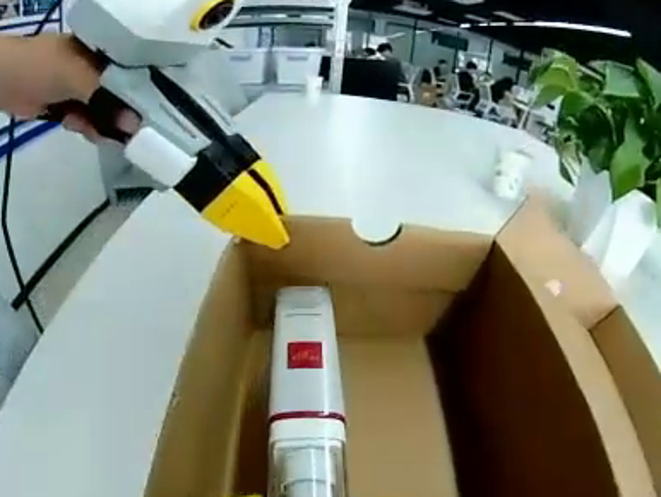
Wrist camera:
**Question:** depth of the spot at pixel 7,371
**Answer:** 186 millimetres

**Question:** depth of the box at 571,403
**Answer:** 117 millimetres

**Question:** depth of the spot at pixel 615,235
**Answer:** 400 millimetres

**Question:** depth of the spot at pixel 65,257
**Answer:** 1595 millimetres

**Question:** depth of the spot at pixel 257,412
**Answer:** 184 millimetres

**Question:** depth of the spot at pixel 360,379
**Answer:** 215 millimetres

